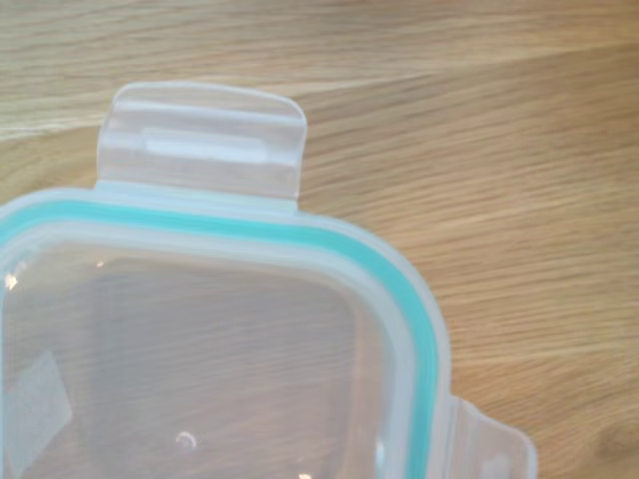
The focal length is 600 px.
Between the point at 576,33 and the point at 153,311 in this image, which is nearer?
the point at 576,33

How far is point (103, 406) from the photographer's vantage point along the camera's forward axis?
0.220m

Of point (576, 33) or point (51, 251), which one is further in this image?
point (51, 251)

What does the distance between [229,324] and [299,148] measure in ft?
0.221

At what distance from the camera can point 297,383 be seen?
0.708ft

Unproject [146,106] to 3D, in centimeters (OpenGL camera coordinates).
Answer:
(-6.1, 4.6, -20.3)

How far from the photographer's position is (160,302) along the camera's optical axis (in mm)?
214

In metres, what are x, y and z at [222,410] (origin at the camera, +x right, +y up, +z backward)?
(-0.038, -0.061, -0.217)

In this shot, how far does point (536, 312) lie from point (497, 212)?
37 mm

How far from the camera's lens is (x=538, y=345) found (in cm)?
20.8

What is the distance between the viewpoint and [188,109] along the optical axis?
202 mm

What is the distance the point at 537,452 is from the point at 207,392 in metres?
0.119

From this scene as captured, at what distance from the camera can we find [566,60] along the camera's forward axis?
7.66 inches

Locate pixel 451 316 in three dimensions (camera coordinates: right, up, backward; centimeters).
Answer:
(4.3, -2.6, -20.9)

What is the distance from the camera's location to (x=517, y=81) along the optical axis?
19.6 centimetres

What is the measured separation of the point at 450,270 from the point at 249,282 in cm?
7.1

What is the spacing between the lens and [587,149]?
0.198 metres

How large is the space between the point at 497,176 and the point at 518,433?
91mm

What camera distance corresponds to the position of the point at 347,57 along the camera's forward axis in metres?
0.199

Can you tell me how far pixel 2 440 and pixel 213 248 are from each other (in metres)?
0.107
